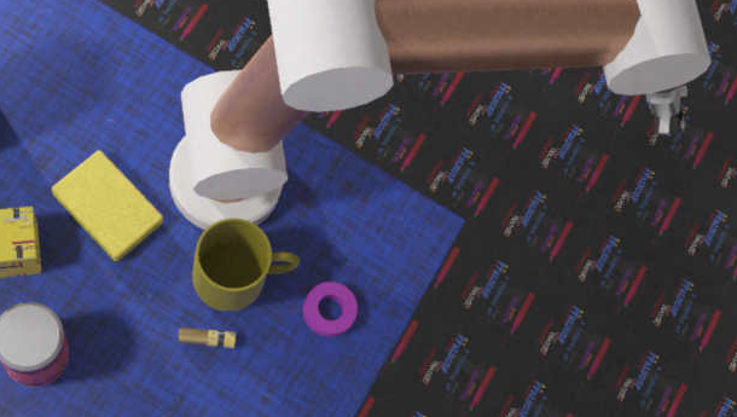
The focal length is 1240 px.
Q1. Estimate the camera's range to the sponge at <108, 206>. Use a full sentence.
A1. The camera's distance to the sponge at <108, 206> comes out to 1.46 m.

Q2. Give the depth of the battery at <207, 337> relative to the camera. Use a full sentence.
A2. The battery at <207, 337> lies at roughly 1.44 m from the camera.

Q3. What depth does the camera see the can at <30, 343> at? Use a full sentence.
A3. In camera coordinates, the can at <30, 343> has a depth of 1.31 m.

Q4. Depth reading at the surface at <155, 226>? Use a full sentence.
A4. The surface at <155, 226> has a depth from the camera of 1.47 m.

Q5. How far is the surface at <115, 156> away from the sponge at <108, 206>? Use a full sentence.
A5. The straight-line distance between the surface at <115, 156> and the sponge at <108, 206> is 0.08 m.

